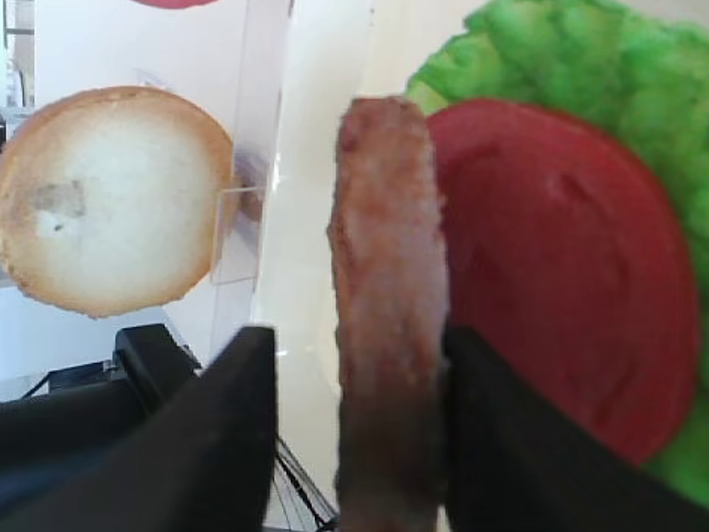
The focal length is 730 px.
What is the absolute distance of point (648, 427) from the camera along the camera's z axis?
5.32 inches

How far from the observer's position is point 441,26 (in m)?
0.203

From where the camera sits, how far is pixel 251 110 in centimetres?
25.0

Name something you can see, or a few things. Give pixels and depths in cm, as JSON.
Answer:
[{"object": "tomato", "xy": [562, 294], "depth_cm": 14.3}, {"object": "patty", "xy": [390, 339], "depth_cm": 11.4}]

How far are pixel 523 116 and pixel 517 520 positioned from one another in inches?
3.66

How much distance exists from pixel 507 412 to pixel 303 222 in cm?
17.6

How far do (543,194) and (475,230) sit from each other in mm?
20

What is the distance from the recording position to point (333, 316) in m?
0.272

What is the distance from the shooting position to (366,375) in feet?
0.377

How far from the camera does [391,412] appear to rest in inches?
4.52

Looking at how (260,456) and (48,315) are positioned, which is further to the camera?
(48,315)

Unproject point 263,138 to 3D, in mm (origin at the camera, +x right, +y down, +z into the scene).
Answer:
(-32, -44, 251)

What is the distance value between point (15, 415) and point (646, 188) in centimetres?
38.5

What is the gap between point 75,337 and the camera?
3.210ft

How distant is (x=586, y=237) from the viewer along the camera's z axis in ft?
0.450

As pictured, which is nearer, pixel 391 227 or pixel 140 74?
pixel 391 227

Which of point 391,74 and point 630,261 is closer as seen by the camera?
point 630,261

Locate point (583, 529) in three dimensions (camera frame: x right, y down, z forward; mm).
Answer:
(20, 23, 65)
